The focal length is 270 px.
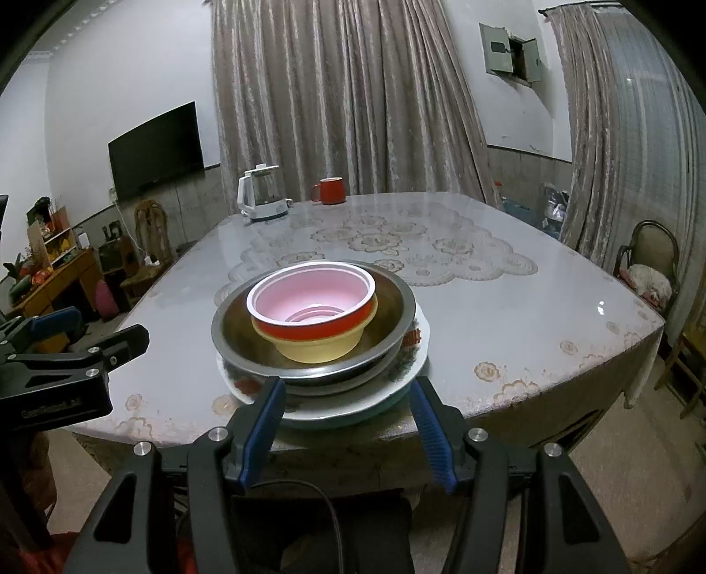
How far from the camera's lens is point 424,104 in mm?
1547

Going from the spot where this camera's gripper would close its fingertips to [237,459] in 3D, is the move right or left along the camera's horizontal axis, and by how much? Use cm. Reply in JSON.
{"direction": "left", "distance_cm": 3.2}

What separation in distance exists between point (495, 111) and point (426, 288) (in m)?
2.560

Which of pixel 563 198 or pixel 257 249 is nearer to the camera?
pixel 257 249

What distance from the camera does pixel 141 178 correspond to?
1.684 metres

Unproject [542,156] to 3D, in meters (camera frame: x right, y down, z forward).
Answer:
(2.034, -1.577, 1.941)

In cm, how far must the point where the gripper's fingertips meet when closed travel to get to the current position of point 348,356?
9.6

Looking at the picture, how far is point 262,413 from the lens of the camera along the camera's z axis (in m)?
0.083

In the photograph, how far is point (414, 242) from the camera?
0.533 meters

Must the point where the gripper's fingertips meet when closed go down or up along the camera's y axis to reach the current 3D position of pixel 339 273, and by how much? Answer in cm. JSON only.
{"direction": "up", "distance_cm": 7.4}

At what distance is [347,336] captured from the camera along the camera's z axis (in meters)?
0.214

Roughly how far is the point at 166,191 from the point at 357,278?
2.439 meters

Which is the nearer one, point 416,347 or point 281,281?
point 416,347

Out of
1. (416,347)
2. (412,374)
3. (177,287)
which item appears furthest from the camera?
(177,287)

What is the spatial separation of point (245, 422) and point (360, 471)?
0.576 ft

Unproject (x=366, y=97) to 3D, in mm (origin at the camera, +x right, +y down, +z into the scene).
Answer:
(143, -1543, 1540)

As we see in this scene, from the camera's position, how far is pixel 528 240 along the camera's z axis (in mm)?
530

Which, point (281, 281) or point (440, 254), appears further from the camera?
point (440, 254)

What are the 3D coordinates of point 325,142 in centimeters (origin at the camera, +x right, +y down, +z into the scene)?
(-16.0, -121.0, 170.9)

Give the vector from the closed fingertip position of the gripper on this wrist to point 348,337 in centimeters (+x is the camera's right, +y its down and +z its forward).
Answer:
(0.0, -1.4, 8.5)

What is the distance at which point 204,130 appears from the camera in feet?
5.274

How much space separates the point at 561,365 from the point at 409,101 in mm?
2146

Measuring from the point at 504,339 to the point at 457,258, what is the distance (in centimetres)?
22.4

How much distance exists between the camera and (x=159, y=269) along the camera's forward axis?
1832 millimetres

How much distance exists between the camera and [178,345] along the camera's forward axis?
0.310 m

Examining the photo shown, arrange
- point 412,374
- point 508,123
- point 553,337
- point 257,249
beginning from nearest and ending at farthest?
point 412,374, point 553,337, point 257,249, point 508,123

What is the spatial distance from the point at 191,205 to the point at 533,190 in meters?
3.306
